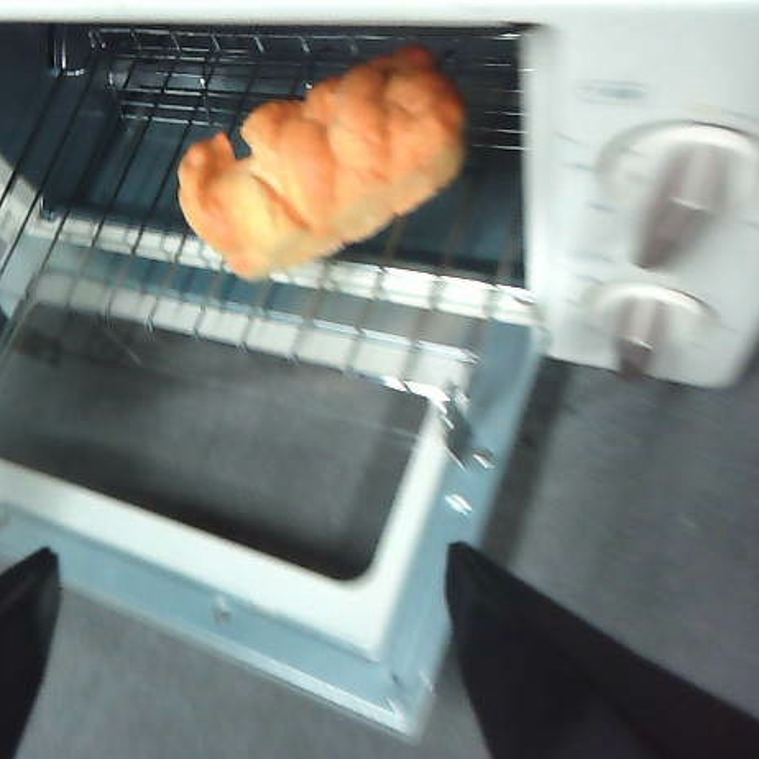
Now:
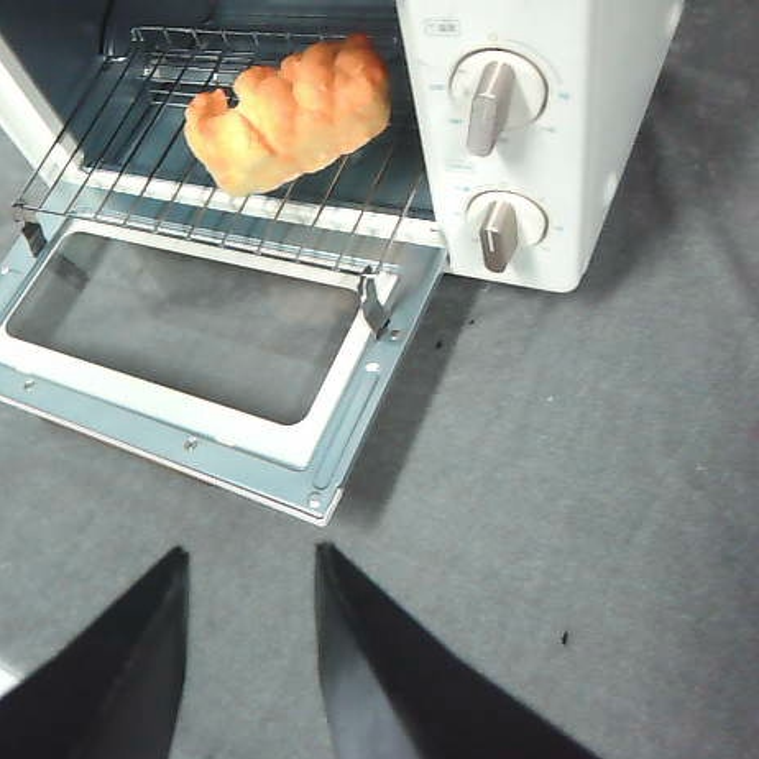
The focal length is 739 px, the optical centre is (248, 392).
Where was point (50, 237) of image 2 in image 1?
[11, 311]
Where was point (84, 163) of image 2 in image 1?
[47, 206]
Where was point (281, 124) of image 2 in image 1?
[315, 188]
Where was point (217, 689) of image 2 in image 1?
out of view
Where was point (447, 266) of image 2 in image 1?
[545, 352]
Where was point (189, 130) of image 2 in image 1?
[186, 201]
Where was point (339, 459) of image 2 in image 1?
[429, 644]
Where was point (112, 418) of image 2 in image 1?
[116, 571]
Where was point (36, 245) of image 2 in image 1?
out of view
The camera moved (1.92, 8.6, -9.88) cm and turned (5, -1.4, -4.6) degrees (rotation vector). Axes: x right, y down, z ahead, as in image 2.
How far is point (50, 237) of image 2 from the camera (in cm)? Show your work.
Same point in image 1: (11, 311)
Lens distortion: small
With the camera's turn undone = (11, 311) rotated by (-5, 1.4, 4.6) degrees = (37, 358)
Shift in y = 358 - 237 = 121 px
Pixels from centre = 358 - 392 = -34 px
Depth = (focal length * move down - pixels from centre * move ahead) / shift = (739 * 8.6 - (-34) * (-9.88)) / 121 = (6355.4 - 335.92) / 121 = 6019.48 / 121 = 49.7 cm
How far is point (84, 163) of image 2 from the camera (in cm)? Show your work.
Same point in image 1: (47, 206)
Lens distortion: small
With the camera's turn undone = (47, 206) rotated by (-5, 1.4, 4.6) degrees = (82, 260)
Shift in y = 260 - 163 = 97 px
Pixels from centre = 260 - 392 = -132 px
Depth = (focal length * move down - pixels from centre * move ahead) / shift = (739 * 8.6 - (-132) * (-9.88)) / 97 = (6355.4 - 1304.16) / 97 = 5051.24 / 97 = 52.1 cm
